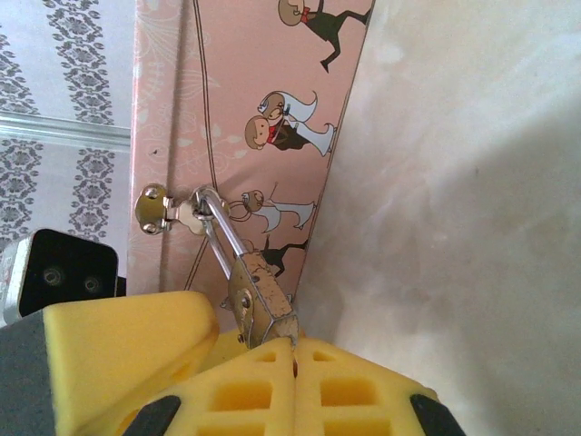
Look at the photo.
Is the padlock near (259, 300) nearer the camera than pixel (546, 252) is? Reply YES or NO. NO
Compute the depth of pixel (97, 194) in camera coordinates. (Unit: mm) Close to 745 millimetres.
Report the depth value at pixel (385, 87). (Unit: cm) Roughly 12.9 centimetres from the viewpoint.
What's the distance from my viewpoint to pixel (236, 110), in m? Roughly 0.138 metres.
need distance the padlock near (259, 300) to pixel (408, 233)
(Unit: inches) Around 2.0 inches.
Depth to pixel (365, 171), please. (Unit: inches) Approximately 5.4 inches.
